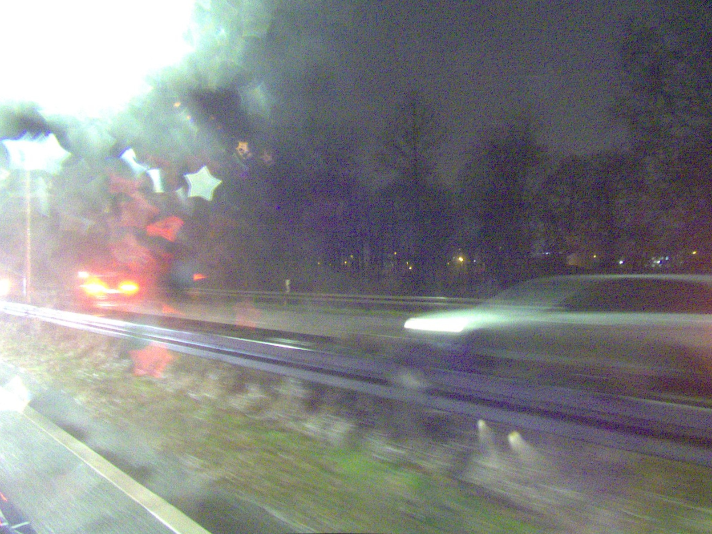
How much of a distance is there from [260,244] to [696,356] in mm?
23971

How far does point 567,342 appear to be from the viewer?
18.0ft

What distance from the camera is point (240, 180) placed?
156ft

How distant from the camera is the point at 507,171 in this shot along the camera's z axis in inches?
1177

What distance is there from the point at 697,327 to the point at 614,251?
117ft

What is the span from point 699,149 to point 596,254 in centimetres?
774

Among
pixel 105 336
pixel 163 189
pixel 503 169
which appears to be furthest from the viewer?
pixel 163 189

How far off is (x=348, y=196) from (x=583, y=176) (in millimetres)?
20410

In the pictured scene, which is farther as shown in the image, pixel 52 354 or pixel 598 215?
pixel 598 215

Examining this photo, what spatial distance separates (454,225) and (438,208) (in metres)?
7.72

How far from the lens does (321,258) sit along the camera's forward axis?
2616cm

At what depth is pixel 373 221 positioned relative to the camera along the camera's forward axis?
45.2m

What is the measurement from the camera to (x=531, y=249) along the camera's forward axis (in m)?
31.1

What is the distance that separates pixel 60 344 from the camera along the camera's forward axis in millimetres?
8245

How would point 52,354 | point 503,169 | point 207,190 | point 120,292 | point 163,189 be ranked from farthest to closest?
1. point 163,189
2. point 207,190
3. point 503,169
4. point 120,292
5. point 52,354

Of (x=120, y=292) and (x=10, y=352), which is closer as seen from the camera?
(x=10, y=352)

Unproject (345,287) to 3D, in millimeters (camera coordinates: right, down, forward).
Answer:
(-512, 1016, 22317)

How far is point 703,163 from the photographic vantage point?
23661mm

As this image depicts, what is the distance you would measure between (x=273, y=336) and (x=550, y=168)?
2227 cm

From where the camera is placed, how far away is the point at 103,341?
25.8 ft

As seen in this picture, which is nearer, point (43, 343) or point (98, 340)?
point (98, 340)

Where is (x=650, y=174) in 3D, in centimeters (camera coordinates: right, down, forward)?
(1530, -471, 2383)

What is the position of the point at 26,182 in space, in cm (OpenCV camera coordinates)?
(-836, -209, 1090)
